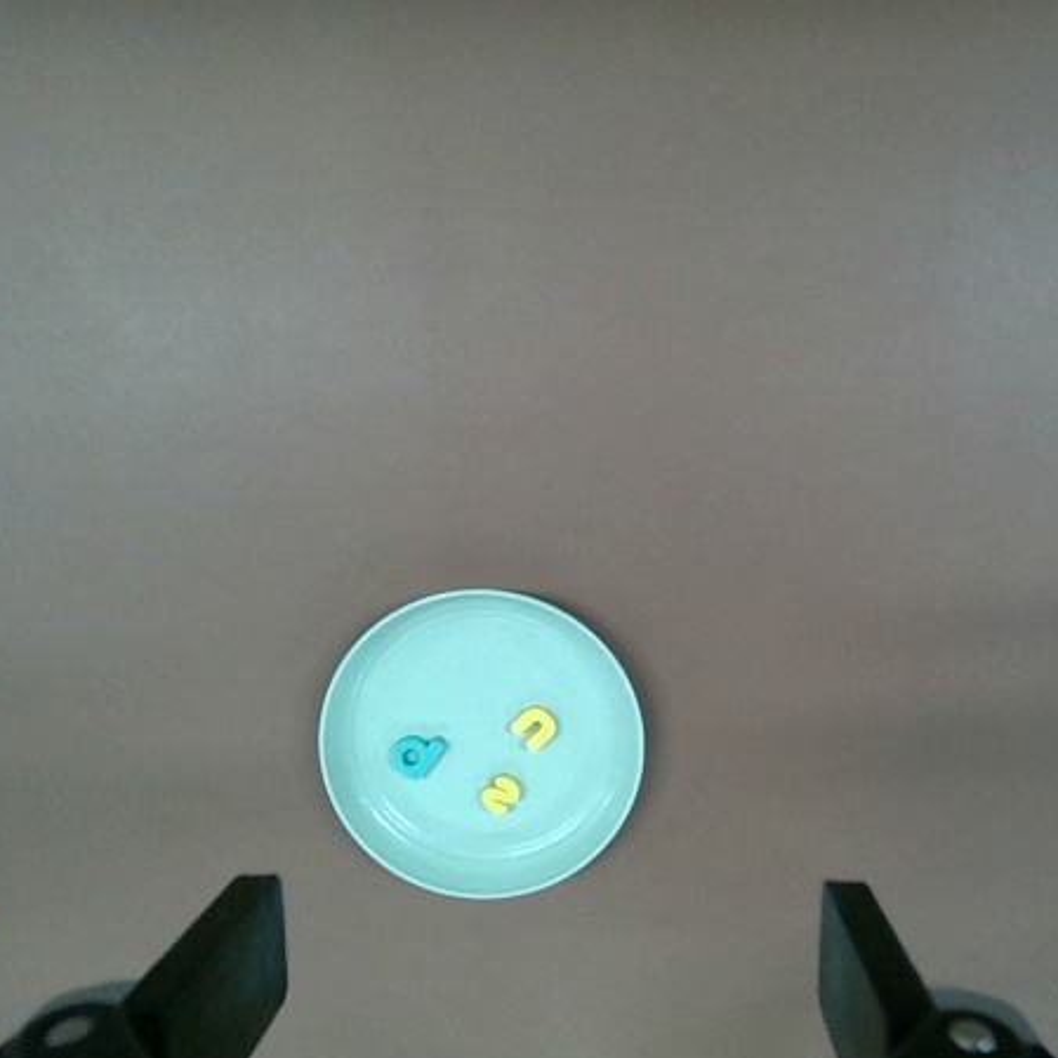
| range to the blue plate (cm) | 58 |
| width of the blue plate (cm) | 20 |
